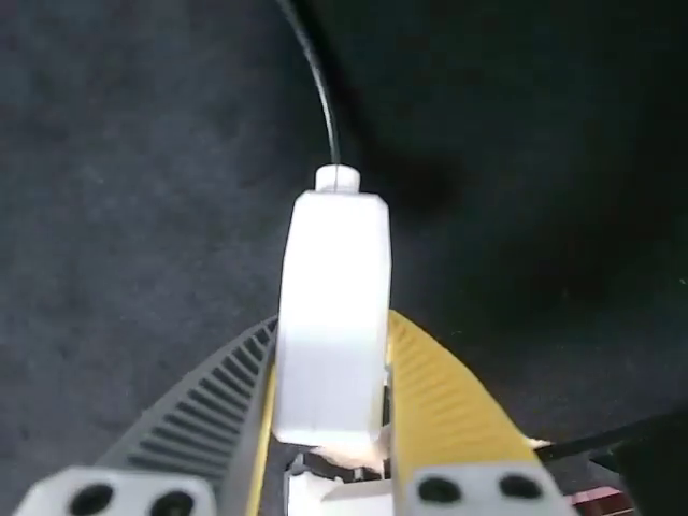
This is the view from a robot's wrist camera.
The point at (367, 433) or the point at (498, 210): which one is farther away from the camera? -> The point at (498, 210)
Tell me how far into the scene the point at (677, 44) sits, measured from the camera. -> 4.4 in
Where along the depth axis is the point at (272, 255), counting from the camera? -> 5.7 in
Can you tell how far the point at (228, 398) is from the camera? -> 3.8 in
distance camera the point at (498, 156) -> 5.0 in
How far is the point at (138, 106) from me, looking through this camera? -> 4.6 in
